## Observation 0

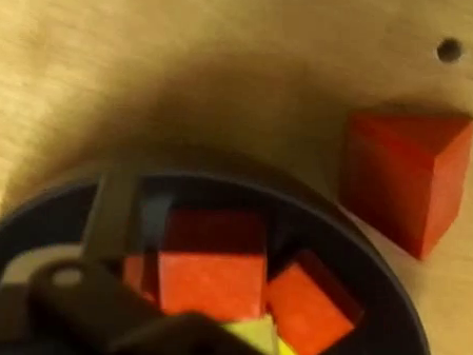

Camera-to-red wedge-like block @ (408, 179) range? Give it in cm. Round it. 26
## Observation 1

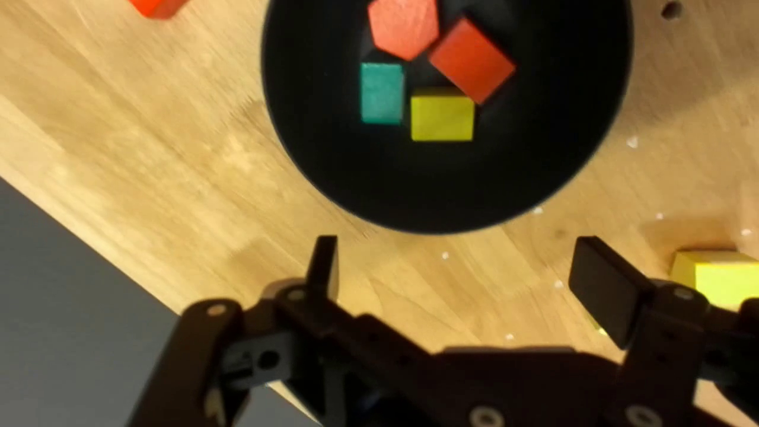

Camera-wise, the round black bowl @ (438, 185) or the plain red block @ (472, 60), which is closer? plain red block
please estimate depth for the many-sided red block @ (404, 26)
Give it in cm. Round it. 23
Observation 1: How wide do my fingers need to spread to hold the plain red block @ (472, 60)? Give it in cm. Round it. 4
